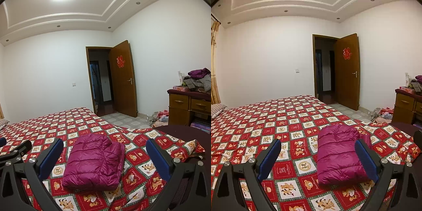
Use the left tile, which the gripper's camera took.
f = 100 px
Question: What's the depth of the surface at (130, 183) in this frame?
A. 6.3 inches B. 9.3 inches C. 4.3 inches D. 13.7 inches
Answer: B.

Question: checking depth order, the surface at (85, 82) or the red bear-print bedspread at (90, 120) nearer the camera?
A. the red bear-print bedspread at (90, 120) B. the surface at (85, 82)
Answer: A.

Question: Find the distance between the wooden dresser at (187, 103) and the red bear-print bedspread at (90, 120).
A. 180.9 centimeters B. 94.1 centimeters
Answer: B.

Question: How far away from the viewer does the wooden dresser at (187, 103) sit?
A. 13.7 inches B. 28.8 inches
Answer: B.

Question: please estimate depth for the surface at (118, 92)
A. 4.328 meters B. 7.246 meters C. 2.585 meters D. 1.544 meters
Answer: C.

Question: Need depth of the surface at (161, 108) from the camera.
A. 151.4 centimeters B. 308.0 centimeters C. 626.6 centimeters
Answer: A.

